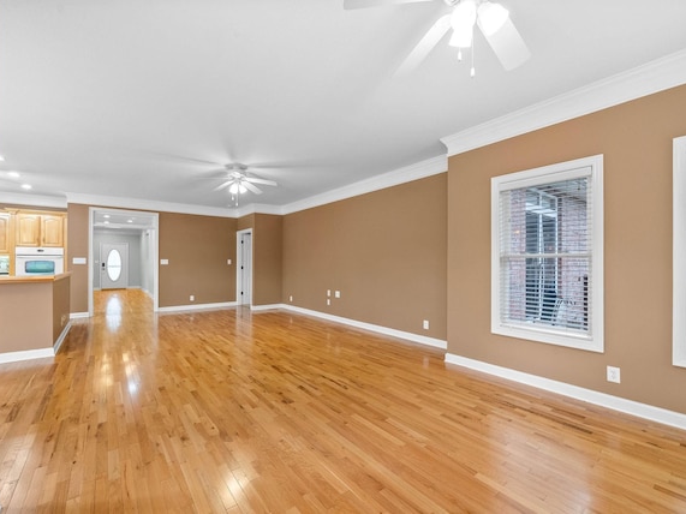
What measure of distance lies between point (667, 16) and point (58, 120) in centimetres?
485

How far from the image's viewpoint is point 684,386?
2.28 metres

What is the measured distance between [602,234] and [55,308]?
20.1ft

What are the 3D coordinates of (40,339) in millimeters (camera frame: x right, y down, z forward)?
(-3707, 1007, 3757)

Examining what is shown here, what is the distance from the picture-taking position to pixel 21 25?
1.82 m

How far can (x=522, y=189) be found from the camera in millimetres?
3168

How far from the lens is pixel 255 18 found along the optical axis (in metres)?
1.82

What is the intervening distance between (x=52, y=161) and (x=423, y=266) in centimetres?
546

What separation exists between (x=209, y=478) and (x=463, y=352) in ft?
9.17

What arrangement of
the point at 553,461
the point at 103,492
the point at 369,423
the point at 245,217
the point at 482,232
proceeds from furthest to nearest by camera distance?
the point at 245,217 → the point at 482,232 → the point at 369,423 → the point at 553,461 → the point at 103,492

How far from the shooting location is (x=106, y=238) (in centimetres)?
1173

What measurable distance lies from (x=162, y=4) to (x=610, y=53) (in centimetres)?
287

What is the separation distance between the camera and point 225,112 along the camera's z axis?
2.93 metres

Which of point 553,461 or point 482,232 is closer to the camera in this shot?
point 553,461

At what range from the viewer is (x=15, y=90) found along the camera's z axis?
2.51 meters

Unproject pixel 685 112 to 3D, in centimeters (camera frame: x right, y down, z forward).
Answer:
(242, -103, 231)

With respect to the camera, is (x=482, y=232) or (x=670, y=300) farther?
(x=482, y=232)

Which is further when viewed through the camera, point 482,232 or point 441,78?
point 482,232

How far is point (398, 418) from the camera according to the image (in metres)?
2.40

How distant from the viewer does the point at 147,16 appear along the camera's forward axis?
1.77 m

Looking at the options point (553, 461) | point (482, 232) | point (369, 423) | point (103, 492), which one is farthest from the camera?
point (482, 232)

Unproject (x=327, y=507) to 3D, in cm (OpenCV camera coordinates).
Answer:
(-8, 121, 152)

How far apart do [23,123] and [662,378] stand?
6.03m
